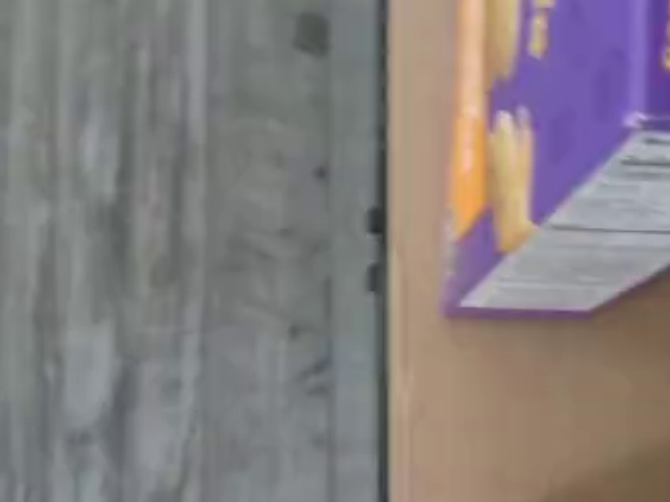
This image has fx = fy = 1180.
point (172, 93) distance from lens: 46.7 centimetres.
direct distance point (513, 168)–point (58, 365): 22.9 centimetres.
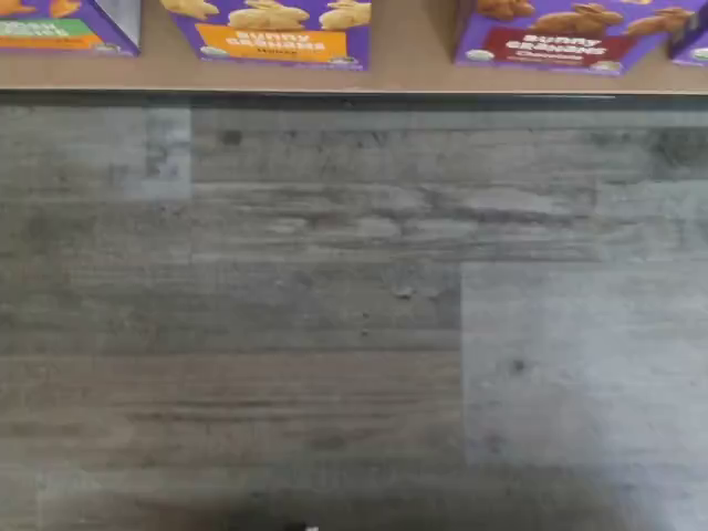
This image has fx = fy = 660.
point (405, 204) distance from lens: 61.9 centimetres.
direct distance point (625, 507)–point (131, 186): 53.9 centimetres.
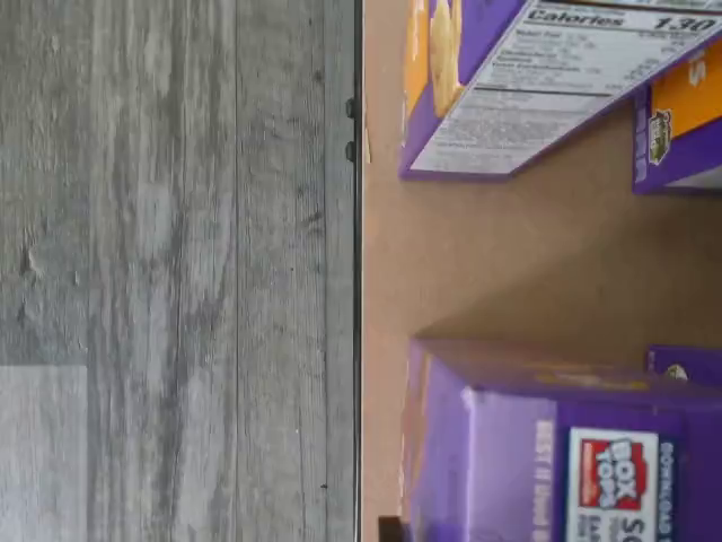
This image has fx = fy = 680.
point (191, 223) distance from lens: 36.3 centimetres.
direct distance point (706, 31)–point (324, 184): 25.2 centimetres.
